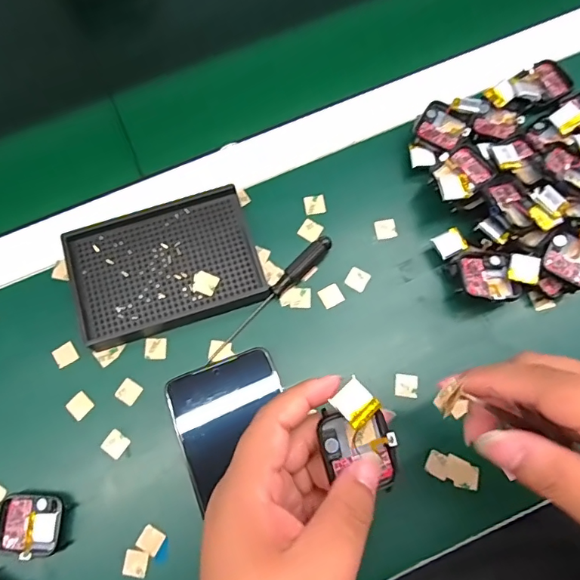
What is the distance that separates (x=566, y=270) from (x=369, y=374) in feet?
0.524

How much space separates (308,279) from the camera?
0.359 m

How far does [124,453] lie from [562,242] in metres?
0.350

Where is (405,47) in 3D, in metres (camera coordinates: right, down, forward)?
(0.404, -0.849, 1.665)

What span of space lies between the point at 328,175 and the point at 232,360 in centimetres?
16.8

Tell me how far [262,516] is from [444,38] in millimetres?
1813

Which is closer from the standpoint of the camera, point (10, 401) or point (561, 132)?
point (10, 401)

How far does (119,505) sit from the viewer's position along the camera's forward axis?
12.27 inches

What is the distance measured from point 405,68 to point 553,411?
1758 mm

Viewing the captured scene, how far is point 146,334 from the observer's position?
34.3cm

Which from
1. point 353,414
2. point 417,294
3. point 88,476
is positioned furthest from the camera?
point 417,294

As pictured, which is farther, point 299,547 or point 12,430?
point 12,430

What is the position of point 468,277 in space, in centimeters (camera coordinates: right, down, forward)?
(12.8, -0.9, 34.1)

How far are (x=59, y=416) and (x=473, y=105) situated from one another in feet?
1.298

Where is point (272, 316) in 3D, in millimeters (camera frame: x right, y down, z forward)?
(-14, 20, 350)

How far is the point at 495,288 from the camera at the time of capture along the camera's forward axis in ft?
1.106

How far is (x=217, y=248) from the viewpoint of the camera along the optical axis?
35.2 centimetres

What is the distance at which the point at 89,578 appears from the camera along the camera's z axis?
0.986 feet

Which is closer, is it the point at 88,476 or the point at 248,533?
the point at 248,533

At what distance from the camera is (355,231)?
1.214 feet

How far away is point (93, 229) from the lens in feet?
1.153

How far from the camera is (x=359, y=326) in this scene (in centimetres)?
35.3

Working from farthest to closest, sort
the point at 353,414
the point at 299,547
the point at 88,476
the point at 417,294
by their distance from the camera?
the point at 417,294, the point at 88,476, the point at 353,414, the point at 299,547
